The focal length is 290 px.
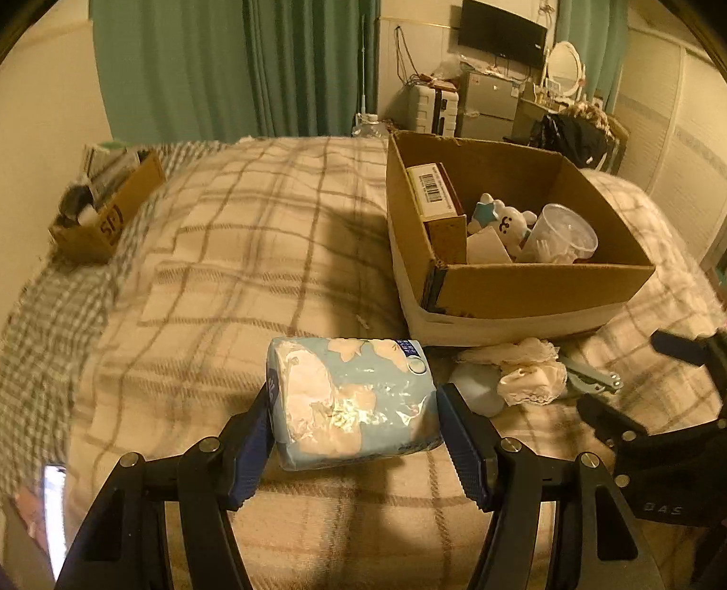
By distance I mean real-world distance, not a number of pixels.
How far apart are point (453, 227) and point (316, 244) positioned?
0.118 metres

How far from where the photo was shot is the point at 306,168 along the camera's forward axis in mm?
348

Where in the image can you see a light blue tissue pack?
(354, 401)

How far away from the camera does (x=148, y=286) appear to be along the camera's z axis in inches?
7.46

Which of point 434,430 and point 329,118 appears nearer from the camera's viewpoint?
point 434,430

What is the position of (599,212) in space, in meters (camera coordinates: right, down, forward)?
(0.243, -0.090, 0.220)

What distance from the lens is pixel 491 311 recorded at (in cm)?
16.9

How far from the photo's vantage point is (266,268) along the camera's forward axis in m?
0.217

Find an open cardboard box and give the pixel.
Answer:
(536,283)

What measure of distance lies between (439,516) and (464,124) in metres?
2.082

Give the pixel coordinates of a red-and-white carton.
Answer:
[434,190]

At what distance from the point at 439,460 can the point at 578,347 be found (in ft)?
0.643

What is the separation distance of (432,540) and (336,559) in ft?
0.149

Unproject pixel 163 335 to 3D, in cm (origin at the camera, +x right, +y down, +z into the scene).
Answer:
(-12.9, 2.4, 15.5)

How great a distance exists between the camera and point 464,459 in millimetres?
77

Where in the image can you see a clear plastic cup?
[567,233]

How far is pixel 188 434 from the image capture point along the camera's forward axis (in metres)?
0.111

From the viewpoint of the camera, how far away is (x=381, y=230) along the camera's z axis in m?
0.303

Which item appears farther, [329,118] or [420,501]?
[329,118]

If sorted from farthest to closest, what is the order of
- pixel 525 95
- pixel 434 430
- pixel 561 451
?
pixel 525 95, pixel 561 451, pixel 434 430

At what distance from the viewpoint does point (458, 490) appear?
0.405 feet
